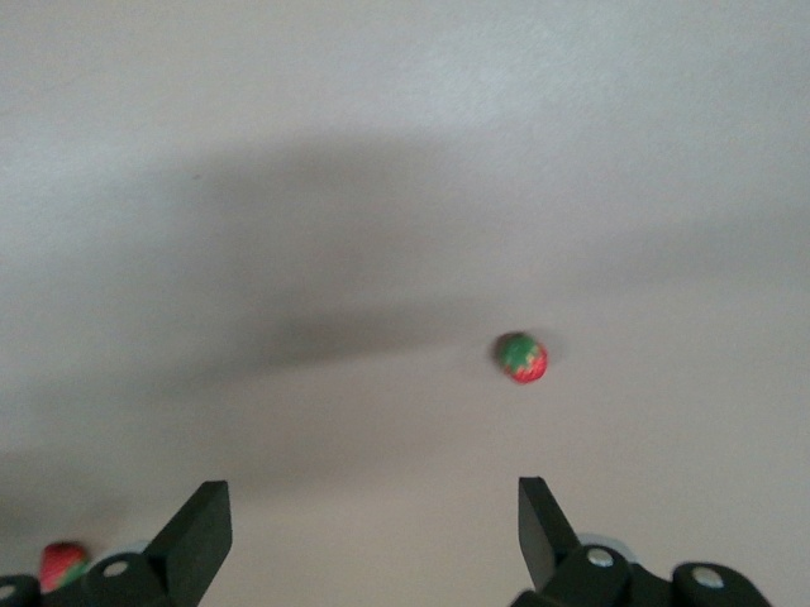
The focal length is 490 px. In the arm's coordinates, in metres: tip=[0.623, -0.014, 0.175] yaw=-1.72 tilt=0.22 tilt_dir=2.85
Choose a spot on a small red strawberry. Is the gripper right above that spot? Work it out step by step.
Small red strawberry: at (66, 559)
Going straight down, the gripper lands at: (397, 306)
Offset right in the image ≈ -0.271 m
Offset up in the image ≈ -0.209 m
Image right, in the arm's axes = (cos(yaw), sin(yaw)) = (cos(-1.72), sin(-1.72)) = (-0.149, -0.989)
Image up, in the arm's axes = (-sin(yaw), cos(yaw)) = (0.989, -0.149)
Move = offset right * image right + offset up * image up = -0.271 * (-0.149, -0.989) + (-0.209) * (0.989, -0.149) = (-0.166, 0.299) m
New position = tip + move = (0.623, -0.014) + (-0.166, 0.299) = (0.457, 0.285) m
Length of the move = sqrt((-0.166)^2 + 0.299^2) = 0.342 m
Lined up (within 0.02 m)? 0.342 >= 0.02, so no
